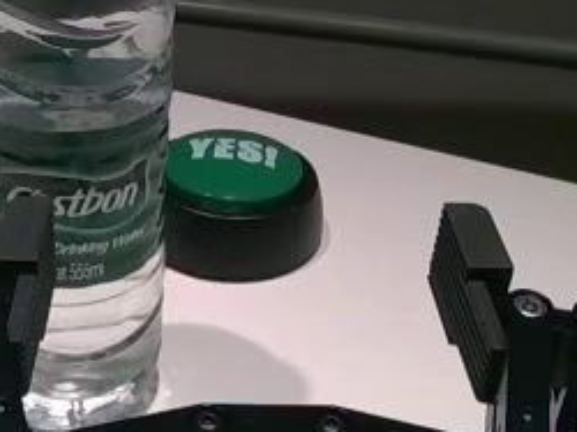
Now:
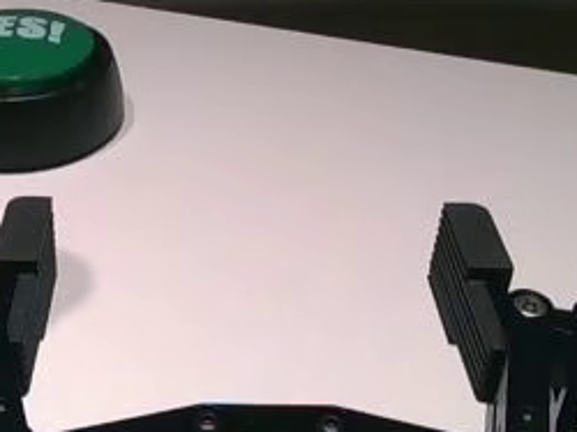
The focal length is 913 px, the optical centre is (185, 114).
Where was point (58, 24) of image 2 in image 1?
[272, 149]
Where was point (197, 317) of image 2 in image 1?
out of view
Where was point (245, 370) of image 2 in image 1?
out of view
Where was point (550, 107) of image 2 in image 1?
out of view
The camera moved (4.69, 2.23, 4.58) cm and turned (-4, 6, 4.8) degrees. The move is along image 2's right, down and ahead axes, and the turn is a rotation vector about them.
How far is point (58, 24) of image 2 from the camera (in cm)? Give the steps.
Same point in image 1: (272, 149)
Lens distortion: small
Corrected for the turn = (272, 149) rotated by (4, -6, -4.8) degrees = (176, 82)
Parallax in x = 176 - 58 = 118 px
Pixels from centre = 176 - 185 = -9 px
Depth = (focal length · move right - pixels from centre · move ahead) / parallax = (913 · 4.69 - (-9) · 4.58) / 118 = (4281.97 - (-41.22)) / 118 = 4323.19 / 118 = 36.6 cm
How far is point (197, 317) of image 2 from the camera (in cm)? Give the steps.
Same point in image 1: out of view, so can't triangulate
Depth ≈ 28.2 cm
